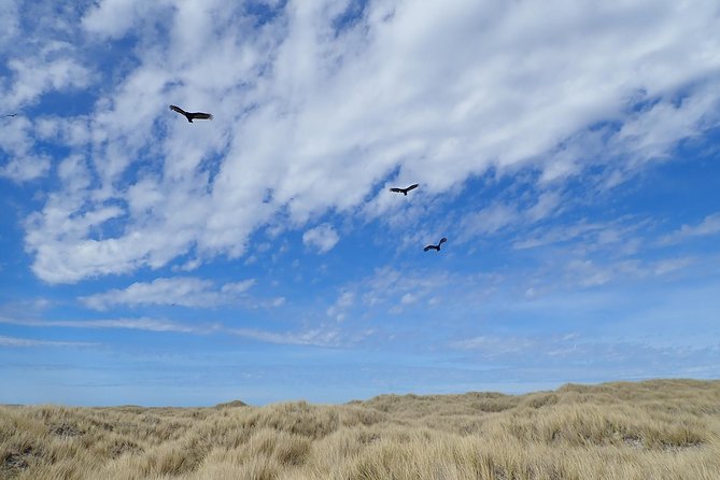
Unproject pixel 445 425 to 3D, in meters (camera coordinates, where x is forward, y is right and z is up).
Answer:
(18.94, 3.59, -7.84)

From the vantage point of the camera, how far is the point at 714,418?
509 inches

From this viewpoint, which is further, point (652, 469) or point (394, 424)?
point (394, 424)

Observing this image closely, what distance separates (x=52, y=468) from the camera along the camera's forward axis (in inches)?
347

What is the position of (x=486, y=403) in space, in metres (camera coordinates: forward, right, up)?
(33.31, 9.44, -12.12)

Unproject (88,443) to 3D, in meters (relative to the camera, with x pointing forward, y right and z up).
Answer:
(12.48, -7.55, -5.68)

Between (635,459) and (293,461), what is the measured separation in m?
6.60

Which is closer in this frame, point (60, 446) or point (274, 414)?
point (60, 446)

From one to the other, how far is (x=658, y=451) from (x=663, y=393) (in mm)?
26114

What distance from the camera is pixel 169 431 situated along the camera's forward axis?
57.0 feet

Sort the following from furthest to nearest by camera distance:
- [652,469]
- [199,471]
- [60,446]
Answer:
[60,446] > [199,471] > [652,469]

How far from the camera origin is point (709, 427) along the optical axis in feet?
32.1

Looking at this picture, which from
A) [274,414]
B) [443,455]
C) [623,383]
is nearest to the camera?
[443,455]

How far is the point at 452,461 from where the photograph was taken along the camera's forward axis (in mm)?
5875

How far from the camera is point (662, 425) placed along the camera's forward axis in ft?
33.1

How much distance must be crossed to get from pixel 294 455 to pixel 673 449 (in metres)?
7.63

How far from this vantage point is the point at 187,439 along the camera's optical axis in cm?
1207

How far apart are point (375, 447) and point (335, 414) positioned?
8301mm

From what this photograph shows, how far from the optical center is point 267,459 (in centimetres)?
873

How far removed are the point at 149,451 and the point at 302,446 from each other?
3707 mm

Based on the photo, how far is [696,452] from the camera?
672cm

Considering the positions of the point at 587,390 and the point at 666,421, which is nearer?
the point at 666,421

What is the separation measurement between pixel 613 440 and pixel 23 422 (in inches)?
552
